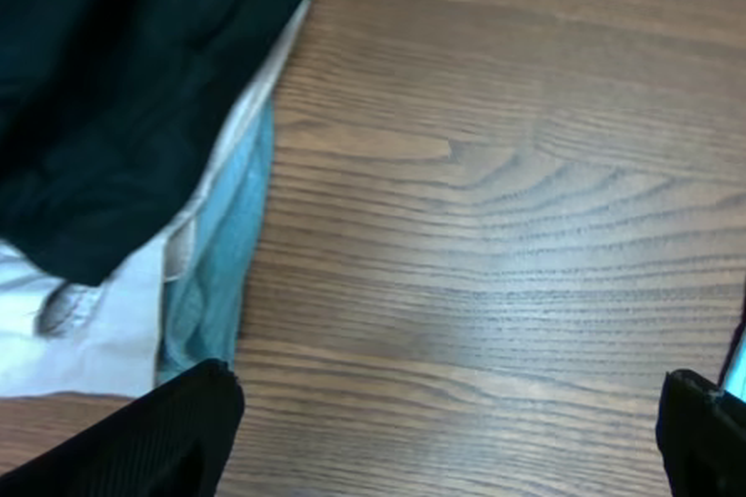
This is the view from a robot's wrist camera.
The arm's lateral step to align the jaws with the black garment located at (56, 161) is fourteen centimetres left.
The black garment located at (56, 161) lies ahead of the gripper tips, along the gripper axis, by eleven centimetres.
